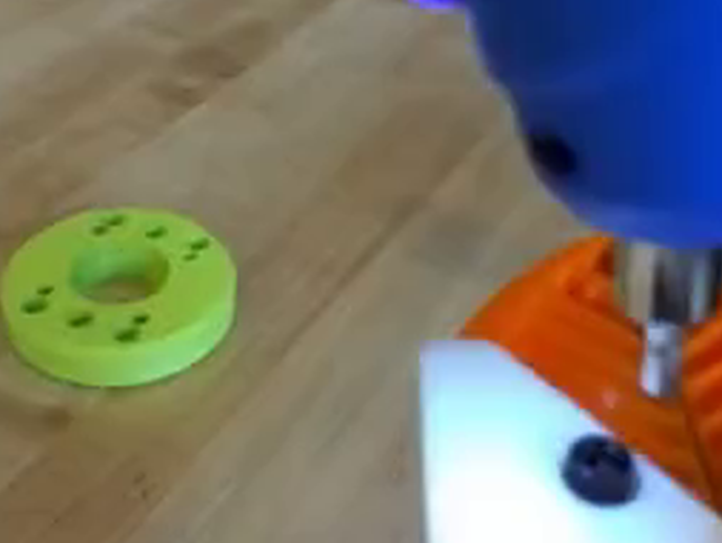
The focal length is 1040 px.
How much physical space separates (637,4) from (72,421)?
1.067ft

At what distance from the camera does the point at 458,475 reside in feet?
0.388

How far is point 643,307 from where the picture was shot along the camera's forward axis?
0.465 feet

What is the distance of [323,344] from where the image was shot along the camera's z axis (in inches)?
16.31

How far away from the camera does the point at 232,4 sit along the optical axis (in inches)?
25.21

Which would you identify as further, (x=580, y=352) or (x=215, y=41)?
(x=215, y=41)

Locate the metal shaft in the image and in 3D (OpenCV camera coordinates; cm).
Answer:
[666, 318], at (4.1, 0.6, 14.1)

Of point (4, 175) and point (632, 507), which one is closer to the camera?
point (632, 507)

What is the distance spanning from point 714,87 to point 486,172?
42.7 cm

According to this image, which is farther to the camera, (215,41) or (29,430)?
(215,41)

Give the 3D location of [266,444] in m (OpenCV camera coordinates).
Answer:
(-0.034, 0.061, 0.374)

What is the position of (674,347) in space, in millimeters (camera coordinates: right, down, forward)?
(43, 10, 143)

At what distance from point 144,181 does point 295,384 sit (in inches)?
5.85

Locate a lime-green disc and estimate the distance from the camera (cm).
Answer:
(118, 295), 42.1 cm

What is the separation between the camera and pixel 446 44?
61.6 centimetres

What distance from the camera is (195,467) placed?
0.364 meters

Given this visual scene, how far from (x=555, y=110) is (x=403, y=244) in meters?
0.370

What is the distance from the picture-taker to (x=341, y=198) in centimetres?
49.1

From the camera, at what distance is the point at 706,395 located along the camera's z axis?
0.461ft
